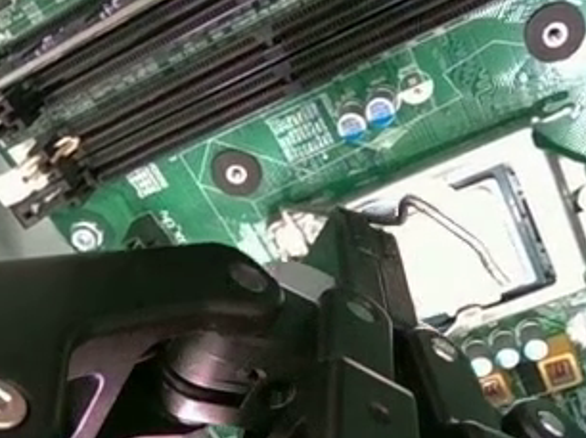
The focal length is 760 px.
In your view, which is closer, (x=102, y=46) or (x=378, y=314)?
(x=378, y=314)

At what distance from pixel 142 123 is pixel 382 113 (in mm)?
53

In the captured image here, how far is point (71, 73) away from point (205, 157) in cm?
3.5

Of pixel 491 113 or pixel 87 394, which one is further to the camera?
pixel 491 113

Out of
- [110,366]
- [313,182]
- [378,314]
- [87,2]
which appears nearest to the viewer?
[110,366]

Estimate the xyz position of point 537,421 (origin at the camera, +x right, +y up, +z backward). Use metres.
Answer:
(0.038, -0.032, -0.116)

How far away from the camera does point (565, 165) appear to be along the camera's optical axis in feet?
0.564

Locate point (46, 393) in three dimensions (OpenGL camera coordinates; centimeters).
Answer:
(-2.5, -1.8, -7.6)

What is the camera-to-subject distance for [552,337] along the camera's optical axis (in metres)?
0.196

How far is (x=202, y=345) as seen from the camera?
112 mm

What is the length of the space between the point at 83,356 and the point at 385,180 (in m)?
0.102

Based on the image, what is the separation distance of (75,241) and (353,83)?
0.272 ft

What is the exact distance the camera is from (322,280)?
137mm

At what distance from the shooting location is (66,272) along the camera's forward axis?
3.78 inches

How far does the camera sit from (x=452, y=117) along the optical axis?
172 millimetres

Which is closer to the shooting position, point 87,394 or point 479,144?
point 87,394

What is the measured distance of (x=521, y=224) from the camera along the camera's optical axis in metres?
0.179

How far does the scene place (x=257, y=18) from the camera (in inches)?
6.40

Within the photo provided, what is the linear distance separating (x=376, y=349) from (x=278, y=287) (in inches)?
0.73

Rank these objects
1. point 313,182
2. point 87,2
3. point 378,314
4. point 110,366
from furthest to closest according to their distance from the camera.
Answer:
point 313,182, point 87,2, point 378,314, point 110,366

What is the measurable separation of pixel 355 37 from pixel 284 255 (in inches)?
2.31

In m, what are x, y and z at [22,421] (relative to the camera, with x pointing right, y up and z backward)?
(-0.026, -0.020, -0.072)

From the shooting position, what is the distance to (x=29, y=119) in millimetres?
168
